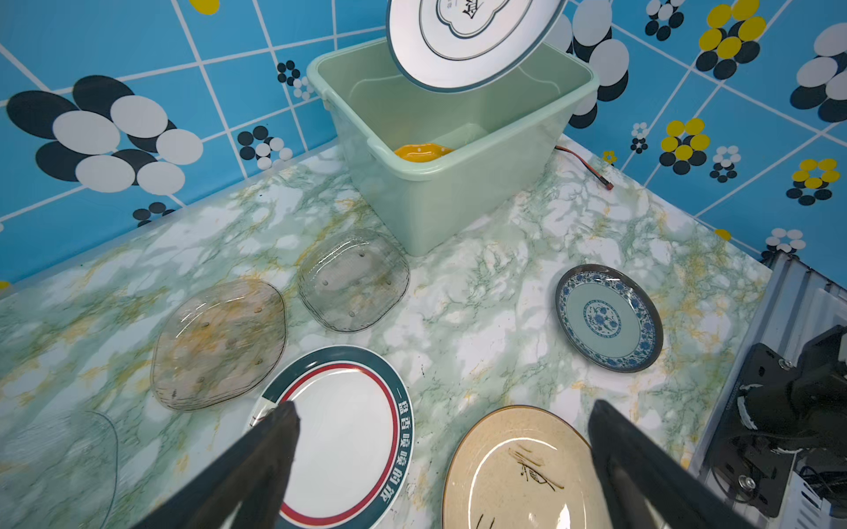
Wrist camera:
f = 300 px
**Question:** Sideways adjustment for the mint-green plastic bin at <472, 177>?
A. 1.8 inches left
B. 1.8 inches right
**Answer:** B

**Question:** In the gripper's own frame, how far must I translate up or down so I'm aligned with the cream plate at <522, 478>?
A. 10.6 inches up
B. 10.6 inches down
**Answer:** B

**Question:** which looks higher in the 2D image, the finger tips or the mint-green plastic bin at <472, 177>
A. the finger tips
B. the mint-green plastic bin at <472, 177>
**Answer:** B

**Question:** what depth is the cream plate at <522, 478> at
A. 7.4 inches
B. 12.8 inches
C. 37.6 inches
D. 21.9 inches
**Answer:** B

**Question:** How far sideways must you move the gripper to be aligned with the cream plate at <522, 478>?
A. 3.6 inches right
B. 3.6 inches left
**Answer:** A

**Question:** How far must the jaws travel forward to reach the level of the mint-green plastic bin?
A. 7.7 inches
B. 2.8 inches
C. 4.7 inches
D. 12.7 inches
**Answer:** D

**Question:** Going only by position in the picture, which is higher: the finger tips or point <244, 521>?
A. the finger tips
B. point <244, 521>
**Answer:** A

